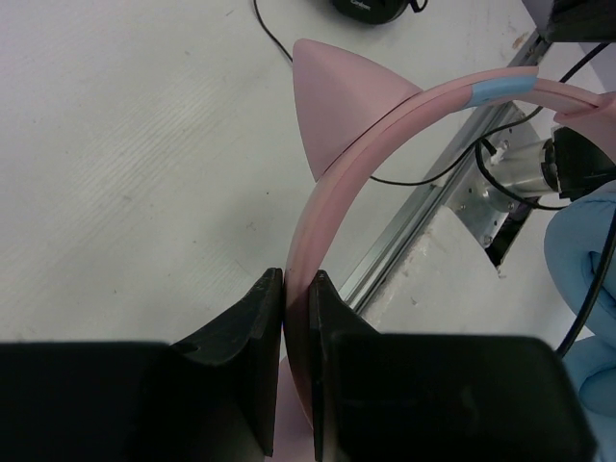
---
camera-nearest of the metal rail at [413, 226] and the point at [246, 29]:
The point at [246, 29].
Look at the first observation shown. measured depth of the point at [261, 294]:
11.5 cm.
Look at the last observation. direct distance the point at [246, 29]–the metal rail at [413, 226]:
27.6 cm.
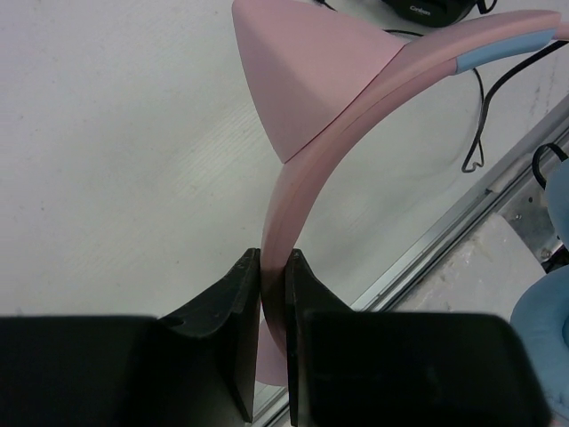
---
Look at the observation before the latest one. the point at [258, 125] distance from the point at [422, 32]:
25.8 cm.
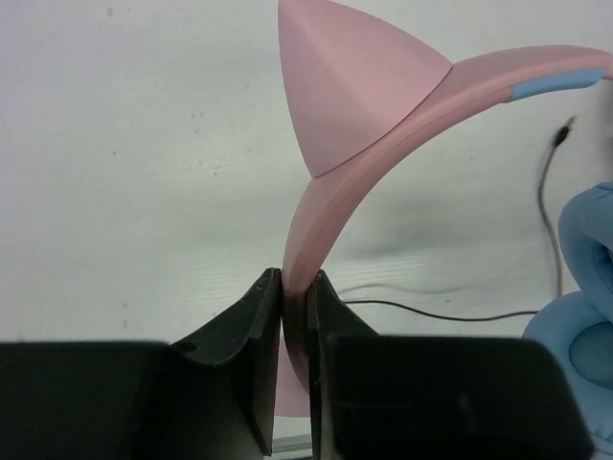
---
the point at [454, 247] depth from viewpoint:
36.2 cm.
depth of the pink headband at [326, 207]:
10.6 cm.
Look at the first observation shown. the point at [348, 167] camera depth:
12.1 cm.
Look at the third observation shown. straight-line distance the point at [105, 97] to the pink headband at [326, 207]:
33.4 cm.
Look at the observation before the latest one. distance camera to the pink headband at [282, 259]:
11.9 cm.
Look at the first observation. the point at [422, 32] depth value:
46.4 cm.
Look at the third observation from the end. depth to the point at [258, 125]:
36.7 cm.
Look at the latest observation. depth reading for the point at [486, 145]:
34.8 cm.
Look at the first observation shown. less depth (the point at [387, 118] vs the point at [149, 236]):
The point at [387, 118].
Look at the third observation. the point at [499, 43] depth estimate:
33.5 cm.
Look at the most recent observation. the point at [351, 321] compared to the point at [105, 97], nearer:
The point at [351, 321].
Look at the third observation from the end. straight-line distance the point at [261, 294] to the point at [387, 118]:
6.8 cm.
